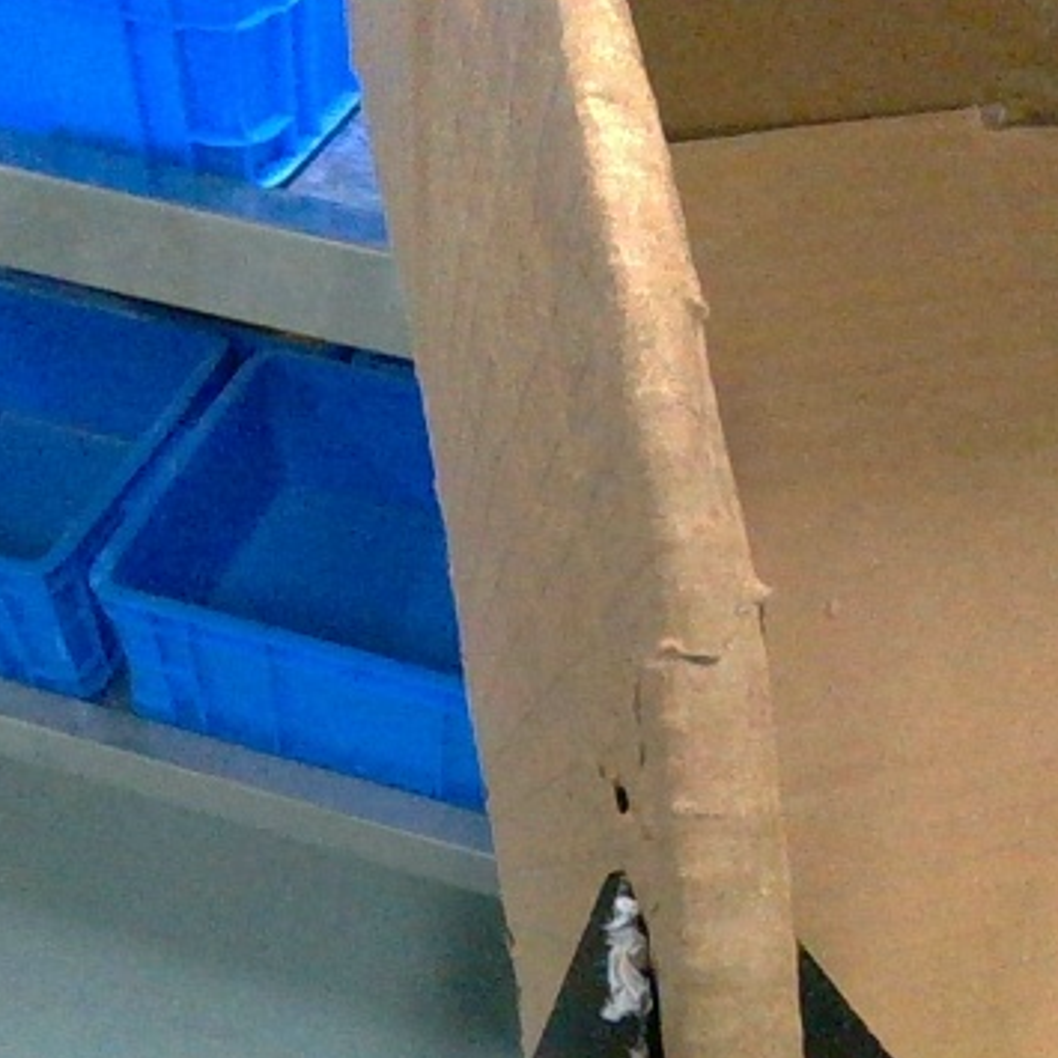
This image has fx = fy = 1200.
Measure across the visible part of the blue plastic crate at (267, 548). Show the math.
Real size ~ 33.3 cm
Edge pixels: (241, 378), (299, 758)
Apparent size = sqrt((299 - 241)**2 + (758 - 378)**2) = 384 px
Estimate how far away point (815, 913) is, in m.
0.253
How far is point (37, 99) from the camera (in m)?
0.601
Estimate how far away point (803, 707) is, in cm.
26.5
